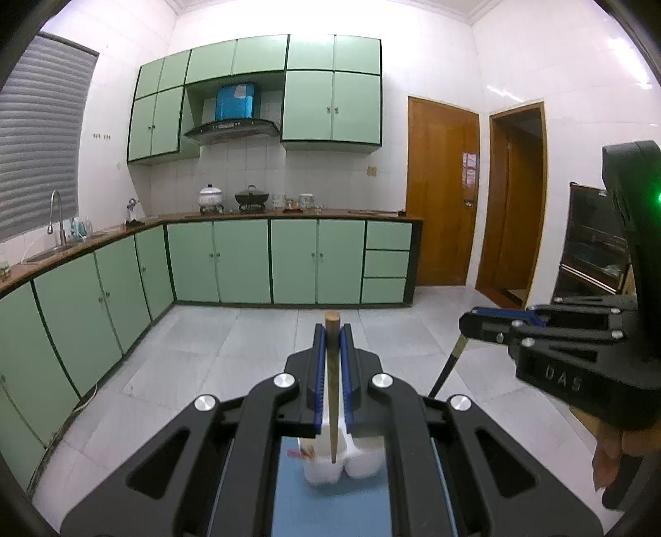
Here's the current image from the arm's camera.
**What depth does the camera see the spot at pixel (227, 214) at? Tell me briefly.**
1.90 m or so.

**What depth would a depth sensor at the camera report for the spot at pixel (407, 109)? Answer in a sentence.**
I'd say 2.11 m.

**please estimate depth for the spot at pixel (324, 210)
Answer in a sentence.**
The camera is 2.16 m from the spot at pixel (324, 210).

**Which of these is closer to the viewer: the spot at pixel (367, 383) or the spot at pixel (284, 98)? Answer in a sentence.**
That would be the spot at pixel (367, 383).

**How far does the camera sit from the spot at pixel (200, 348)? Answer in a sentence.**
It's 1.48 m away.

**So how far away from us is the spot at pixel (254, 59) in this picture? Tell me briefly.**
Depth: 1.49 m.

